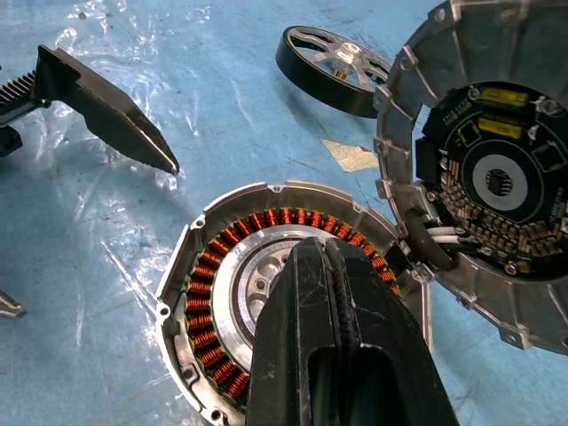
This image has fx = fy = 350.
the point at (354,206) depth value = 14 cm
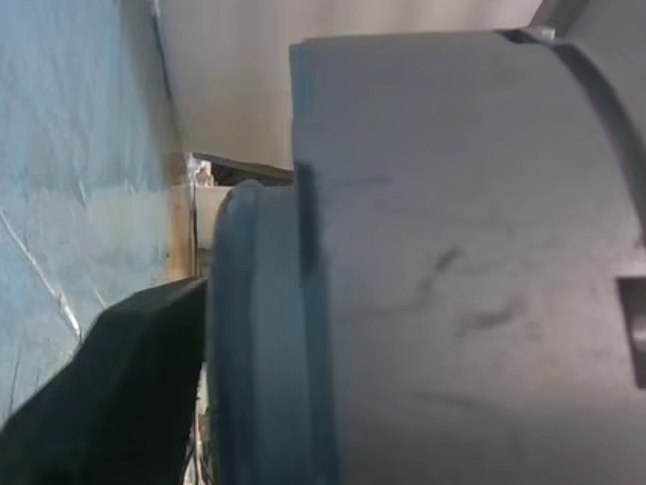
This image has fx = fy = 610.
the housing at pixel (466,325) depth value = 6 cm
